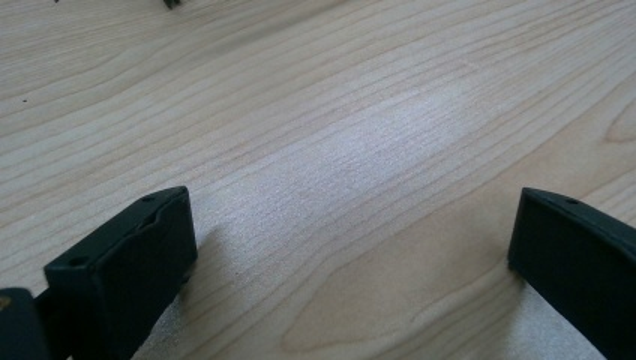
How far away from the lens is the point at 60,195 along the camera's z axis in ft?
0.348

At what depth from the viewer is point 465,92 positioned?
0.125 metres

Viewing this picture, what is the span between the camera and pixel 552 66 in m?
0.131

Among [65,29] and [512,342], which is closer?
[512,342]

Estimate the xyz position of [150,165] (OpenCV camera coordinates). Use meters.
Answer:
(-0.057, -0.005, 0.111)

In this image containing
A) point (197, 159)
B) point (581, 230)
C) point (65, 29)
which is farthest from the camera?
point (65, 29)

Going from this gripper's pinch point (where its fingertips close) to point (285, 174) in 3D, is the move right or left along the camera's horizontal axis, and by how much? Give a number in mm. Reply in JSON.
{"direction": "left", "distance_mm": 20}

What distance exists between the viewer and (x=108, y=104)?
12.3 centimetres

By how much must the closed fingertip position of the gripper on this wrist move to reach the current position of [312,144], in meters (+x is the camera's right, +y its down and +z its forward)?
(-0.012, -0.020, 0.001)

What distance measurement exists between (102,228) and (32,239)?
0.179 feet

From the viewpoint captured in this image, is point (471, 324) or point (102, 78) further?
point (102, 78)

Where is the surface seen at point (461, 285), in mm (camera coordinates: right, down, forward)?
(41, 30, 93)

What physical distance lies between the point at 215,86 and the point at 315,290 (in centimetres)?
8.6

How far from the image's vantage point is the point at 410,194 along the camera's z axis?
0.106m

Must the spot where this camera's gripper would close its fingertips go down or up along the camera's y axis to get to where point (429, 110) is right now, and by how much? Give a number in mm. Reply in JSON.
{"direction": "up", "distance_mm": 34}

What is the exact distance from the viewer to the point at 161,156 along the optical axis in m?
0.112

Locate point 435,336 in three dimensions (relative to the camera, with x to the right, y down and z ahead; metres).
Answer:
(0.032, 0.042, 0.087)

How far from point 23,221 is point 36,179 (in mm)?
15

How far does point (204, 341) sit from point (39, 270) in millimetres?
55

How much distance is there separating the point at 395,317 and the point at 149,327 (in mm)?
61

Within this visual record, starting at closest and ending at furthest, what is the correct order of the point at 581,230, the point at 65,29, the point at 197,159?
the point at 581,230, the point at 197,159, the point at 65,29

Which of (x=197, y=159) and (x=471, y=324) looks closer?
(x=471, y=324)

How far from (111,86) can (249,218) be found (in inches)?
3.18

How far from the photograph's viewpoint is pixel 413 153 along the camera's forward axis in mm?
113

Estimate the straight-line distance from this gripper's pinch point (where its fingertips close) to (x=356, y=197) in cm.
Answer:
0.9

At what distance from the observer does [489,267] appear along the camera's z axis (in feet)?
0.312

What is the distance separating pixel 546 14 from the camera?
0.145 metres
